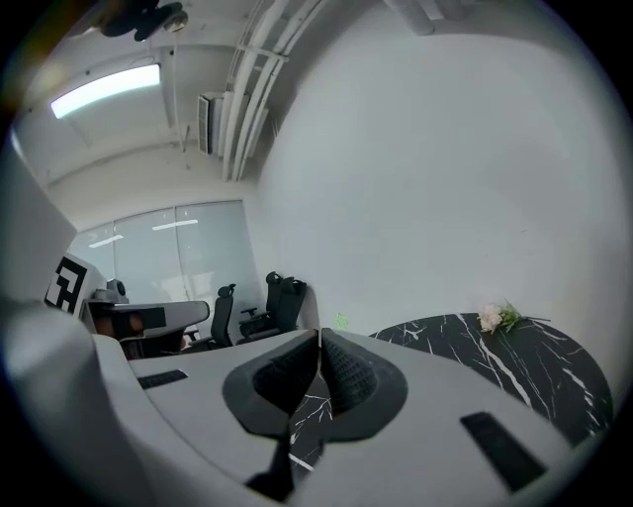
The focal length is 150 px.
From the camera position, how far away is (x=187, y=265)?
6.236 ft

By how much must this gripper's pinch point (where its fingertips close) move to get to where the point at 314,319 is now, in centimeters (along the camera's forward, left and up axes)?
(156.8, 5.4, -68.2)

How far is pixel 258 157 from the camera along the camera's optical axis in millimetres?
2260

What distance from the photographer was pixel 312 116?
103.4 cm

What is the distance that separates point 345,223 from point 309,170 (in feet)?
2.064

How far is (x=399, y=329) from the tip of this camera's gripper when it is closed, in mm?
704

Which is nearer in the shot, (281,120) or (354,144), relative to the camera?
(354,144)

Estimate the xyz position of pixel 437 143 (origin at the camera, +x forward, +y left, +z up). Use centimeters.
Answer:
(46.2, -51.6, 49.3)

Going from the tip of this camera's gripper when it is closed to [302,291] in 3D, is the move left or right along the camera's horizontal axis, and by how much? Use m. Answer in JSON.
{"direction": "left", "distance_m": 0.171}

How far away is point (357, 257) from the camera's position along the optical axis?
3.254 feet

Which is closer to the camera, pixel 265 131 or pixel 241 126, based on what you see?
pixel 241 126

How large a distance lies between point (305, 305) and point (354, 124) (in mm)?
1809

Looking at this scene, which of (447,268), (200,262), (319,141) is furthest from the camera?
(200,262)

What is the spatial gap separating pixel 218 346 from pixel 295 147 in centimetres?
234.5

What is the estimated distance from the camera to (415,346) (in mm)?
480

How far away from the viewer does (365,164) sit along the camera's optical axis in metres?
0.786

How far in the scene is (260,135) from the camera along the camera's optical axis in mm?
2016

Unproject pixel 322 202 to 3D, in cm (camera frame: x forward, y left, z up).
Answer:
(116.7, -2.9, 42.9)

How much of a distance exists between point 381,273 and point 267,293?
2117 mm

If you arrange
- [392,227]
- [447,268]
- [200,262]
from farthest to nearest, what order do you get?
[200,262], [392,227], [447,268]

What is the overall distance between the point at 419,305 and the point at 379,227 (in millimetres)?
482

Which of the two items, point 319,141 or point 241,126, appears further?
point 241,126

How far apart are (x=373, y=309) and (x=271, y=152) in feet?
7.305

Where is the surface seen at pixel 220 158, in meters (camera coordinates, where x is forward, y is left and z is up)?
(2.301, 1.914, 1.876)

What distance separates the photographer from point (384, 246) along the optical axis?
812mm

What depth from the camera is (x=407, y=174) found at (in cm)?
61.6

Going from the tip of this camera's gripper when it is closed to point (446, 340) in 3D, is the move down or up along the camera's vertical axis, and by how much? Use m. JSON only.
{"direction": "down", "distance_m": 0.266}
